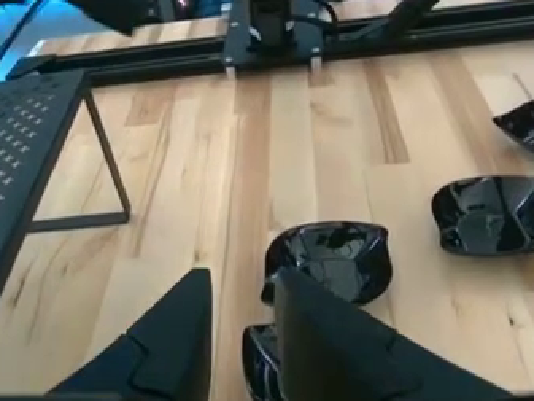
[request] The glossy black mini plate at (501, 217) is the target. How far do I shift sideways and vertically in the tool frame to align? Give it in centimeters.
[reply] 21.5 cm right and 8.3 cm down.
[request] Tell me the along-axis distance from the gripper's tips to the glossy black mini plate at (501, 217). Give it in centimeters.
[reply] 26.1 cm.
